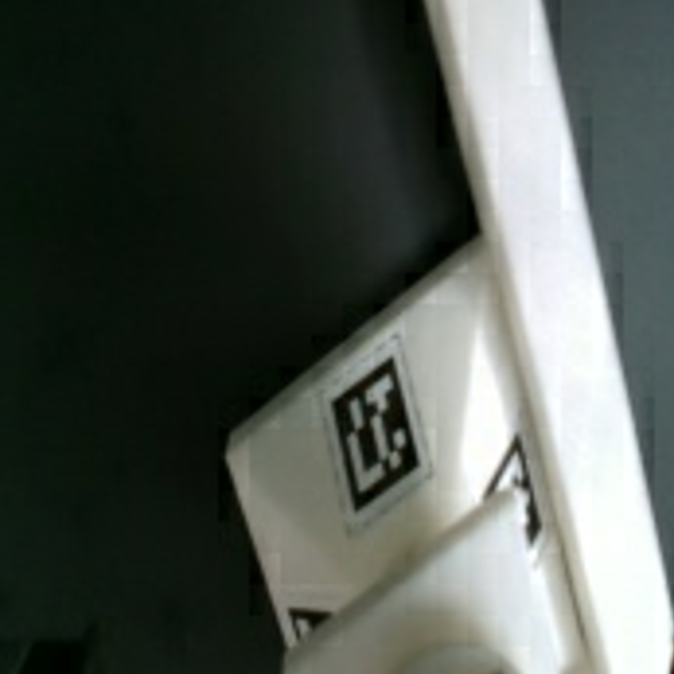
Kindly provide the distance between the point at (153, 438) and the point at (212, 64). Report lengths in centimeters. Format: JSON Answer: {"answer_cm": 6.7}
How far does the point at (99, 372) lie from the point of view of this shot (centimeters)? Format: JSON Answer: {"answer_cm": 19.0}
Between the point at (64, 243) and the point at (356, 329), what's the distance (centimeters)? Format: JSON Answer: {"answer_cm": 8.8}
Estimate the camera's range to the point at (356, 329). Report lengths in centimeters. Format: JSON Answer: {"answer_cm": 18.9}
